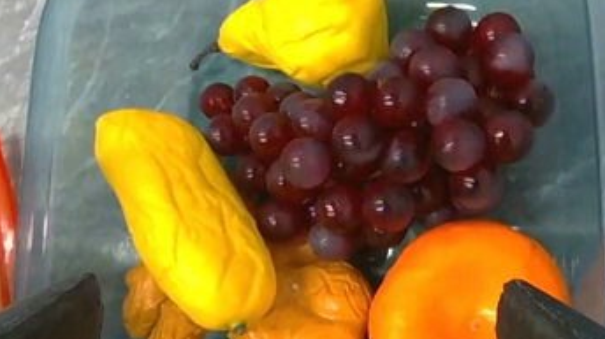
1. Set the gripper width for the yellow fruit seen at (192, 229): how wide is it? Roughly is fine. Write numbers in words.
five centimetres
